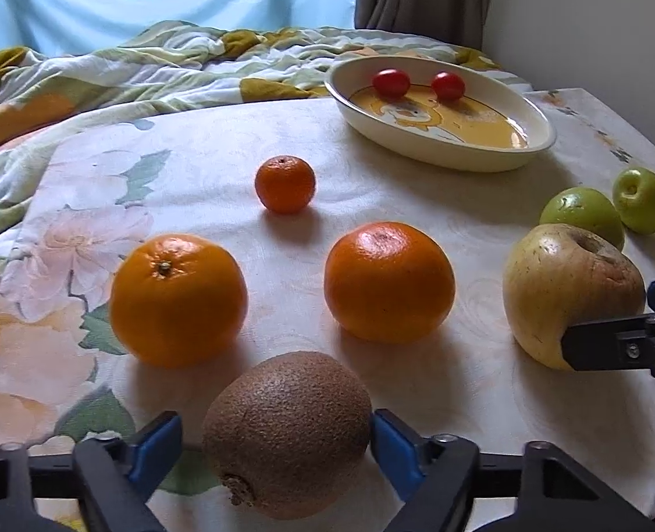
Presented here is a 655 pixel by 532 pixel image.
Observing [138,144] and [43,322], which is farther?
[138,144]

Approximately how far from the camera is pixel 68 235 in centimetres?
23.3

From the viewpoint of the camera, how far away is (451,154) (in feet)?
0.917

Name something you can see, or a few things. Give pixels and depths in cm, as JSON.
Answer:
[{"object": "small mandarin", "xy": [285, 184], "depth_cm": 24.3}, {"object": "brown kiwi", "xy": [285, 432], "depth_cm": 11.4}]

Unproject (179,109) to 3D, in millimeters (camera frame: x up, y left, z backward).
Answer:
(283, 251, -699)

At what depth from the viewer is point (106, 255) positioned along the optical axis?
0.222 metres

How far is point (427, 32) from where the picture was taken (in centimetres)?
140.1

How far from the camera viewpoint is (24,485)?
0.206ft

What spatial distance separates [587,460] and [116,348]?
0.732 ft

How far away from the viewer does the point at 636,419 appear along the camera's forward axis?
0.170 metres

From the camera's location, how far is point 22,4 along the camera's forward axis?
1017 millimetres

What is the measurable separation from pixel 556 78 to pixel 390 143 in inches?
43.84

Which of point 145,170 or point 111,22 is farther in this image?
point 111,22

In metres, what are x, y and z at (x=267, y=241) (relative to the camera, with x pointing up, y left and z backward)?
(0.014, 0.033, -0.238)

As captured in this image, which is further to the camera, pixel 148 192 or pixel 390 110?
pixel 390 110

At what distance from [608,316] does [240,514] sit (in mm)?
163

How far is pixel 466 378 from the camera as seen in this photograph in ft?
0.602

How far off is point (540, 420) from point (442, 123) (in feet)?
0.866
